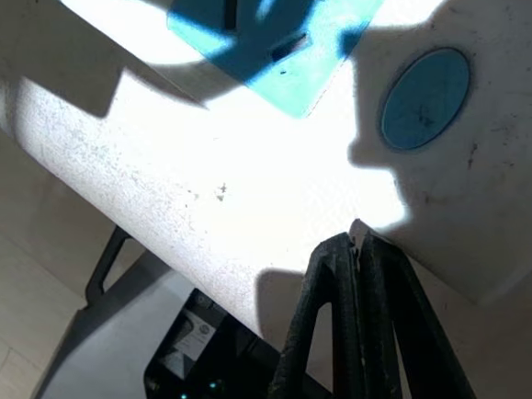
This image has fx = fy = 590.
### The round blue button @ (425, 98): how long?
2.1 cm

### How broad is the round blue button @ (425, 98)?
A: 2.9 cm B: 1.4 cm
B

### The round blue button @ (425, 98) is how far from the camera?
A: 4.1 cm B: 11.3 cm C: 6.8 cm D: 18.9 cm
B

